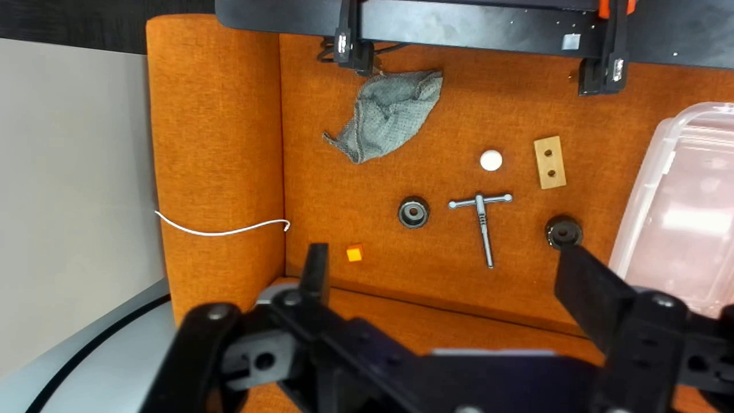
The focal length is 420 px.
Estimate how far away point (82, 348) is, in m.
1.131
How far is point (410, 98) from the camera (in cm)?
74.3
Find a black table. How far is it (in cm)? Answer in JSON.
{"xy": [458, 28], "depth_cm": 42.3}
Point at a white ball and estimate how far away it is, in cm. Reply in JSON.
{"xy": [490, 161], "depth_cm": 73.7}
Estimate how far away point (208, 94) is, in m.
0.726
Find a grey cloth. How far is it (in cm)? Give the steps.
Position in the image: (393, 115)
Opposite edges: (349, 158), (421, 71)
Size in the image = sqrt((421 - 349)^2 + (158 - 71)^2) = 113 px
Actual size: about 20.3 cm
Distance from the camera = focal length * actual size / size in the image = 420 * 20.3 / 113 = 75.5 cm
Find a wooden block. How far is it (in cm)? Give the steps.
Position in the image: (550, 162)
Opposite edges: (546, 137), (553, 187)
Size in the image = sqrt((553 - 546)^2 + (187 - 137)^2) = 50 px
Actual size: about 8.9 cm
Distance from the camera = focal length * actual size / size in the image = 420 * 8.9 / 50 = 74.8 cm
